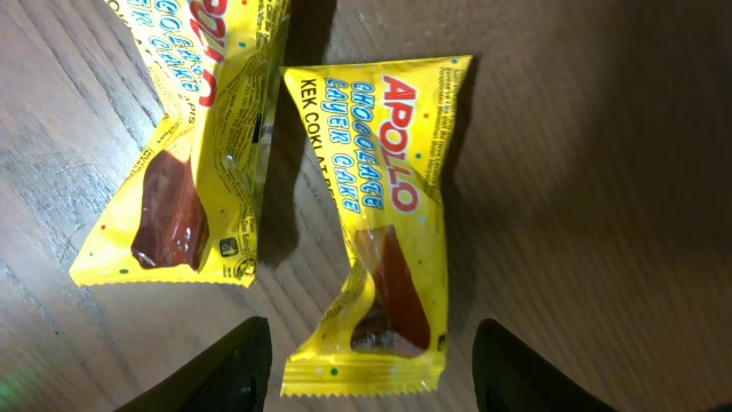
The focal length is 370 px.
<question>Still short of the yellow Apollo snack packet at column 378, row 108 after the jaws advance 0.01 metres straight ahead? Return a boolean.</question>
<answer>true</answer>
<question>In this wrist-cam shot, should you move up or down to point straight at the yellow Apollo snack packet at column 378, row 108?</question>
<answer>up</answer>
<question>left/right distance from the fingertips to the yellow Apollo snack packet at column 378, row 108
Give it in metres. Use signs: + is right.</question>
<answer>+0.003</answer>
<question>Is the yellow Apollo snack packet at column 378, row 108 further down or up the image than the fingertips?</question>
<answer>up</answer>
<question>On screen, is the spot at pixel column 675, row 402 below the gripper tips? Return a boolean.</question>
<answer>true</answer>
